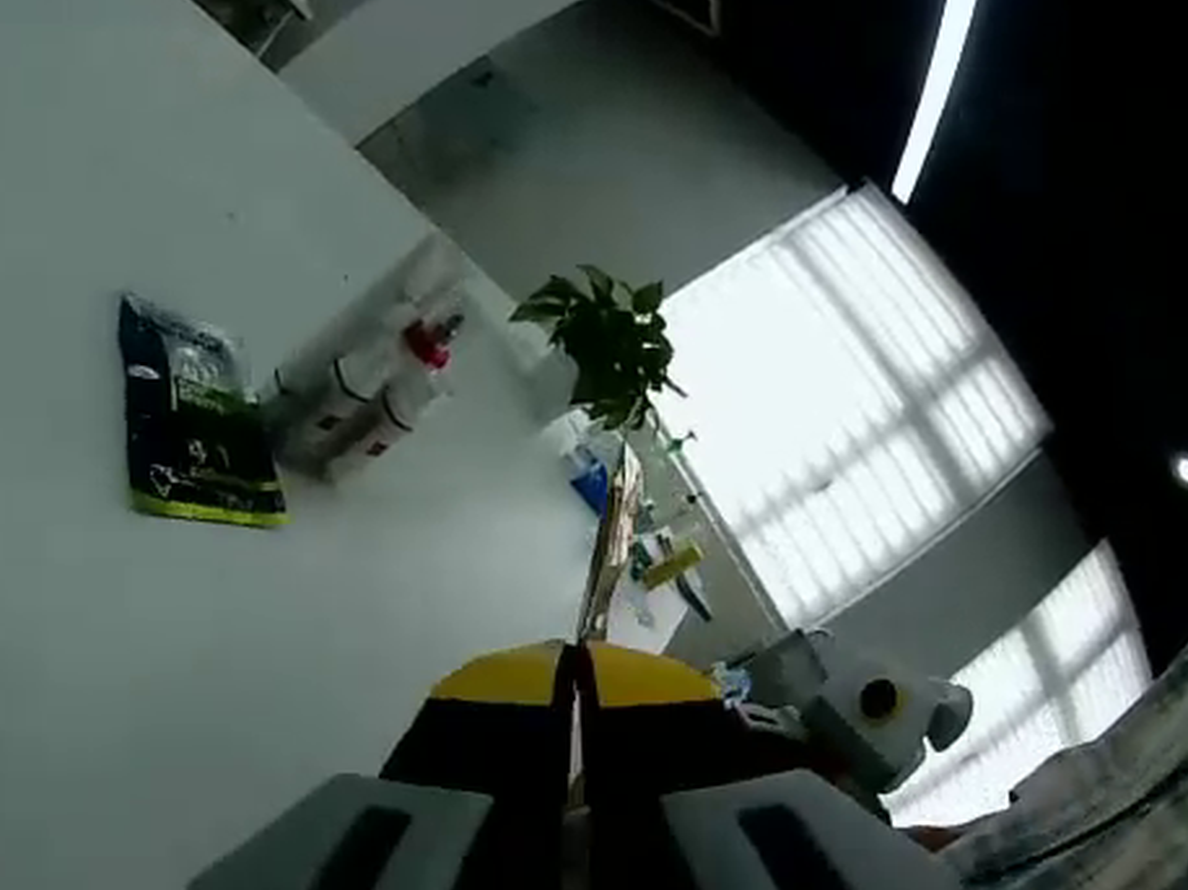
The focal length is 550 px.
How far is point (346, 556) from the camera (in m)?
0.348
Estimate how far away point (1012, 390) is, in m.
2.135
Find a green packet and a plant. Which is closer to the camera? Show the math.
Green packet: at (195, 442), depth ≈ 26.7 cm
Plant: at (610, 330), depth ≈ 117.7 cm
Depths: 26.7 < 117.7
Closer: green packet
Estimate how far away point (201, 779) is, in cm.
14.8
